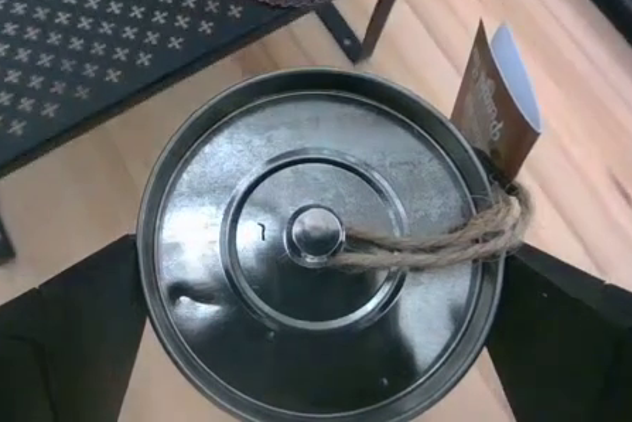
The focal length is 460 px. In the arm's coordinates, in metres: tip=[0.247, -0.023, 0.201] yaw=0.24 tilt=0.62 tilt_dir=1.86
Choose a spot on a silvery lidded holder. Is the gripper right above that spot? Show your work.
Silvery lidded holder: at (316, 245)
Going straight down, the gripper lands at: (305, 247)
Offset right in the picture ≈ 0.002 m
Offset up in the picture ≈ -0.001 m
Picture right, in the arm's axes = (cos(yaw), sin(yaw)) = (cos(0.24), sin(0.24)) = (0.971, 0.238)
Picture up, in the arm's axes = (-sin(yaw), cos(yaw)) = (-0.238, 0.971)
Move = offset right · picture right + offset up · picture up = 0.002 · (0.971, 0.238) + (-0.001) · (-0.238, 0.971) = (0.002, 0.000) m
New position = tip + move = (0.247, -0.023) + (0.002, 0.000) = (0.249, -0.023) m
Distance to move = √(0.002² + 0.000²) = 0.002 m
Lined up (within 0.02 m)? 0.002 < 0.02, so yes
